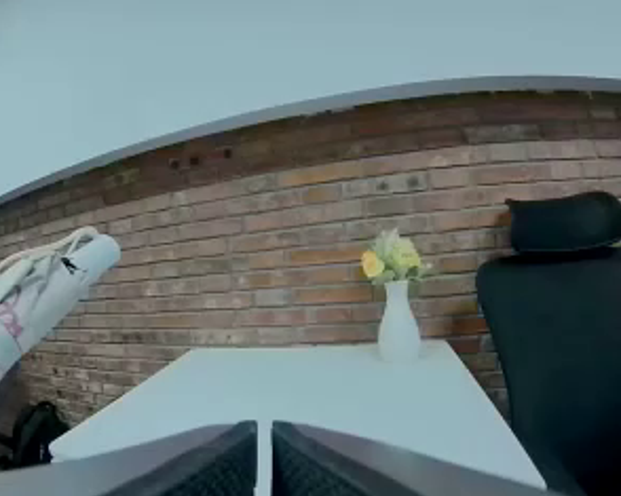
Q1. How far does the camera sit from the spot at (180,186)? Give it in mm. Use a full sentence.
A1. The estimated depth of the spot at (180,186) from the camera is 1003mm.

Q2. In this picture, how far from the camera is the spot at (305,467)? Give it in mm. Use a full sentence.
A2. The distance between the lens and the spot at (305,467) is 82mm.

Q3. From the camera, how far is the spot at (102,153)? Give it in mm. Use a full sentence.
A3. The camera is separated from the spot at (102,153) by 883mm.

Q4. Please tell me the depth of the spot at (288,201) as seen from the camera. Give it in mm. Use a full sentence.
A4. The depth of the spot at (288,201) is 953mm.

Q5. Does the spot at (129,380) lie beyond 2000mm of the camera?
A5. No.

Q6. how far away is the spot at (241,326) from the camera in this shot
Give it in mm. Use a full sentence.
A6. From the lens, the spot at (241,326) is about 987mm away.

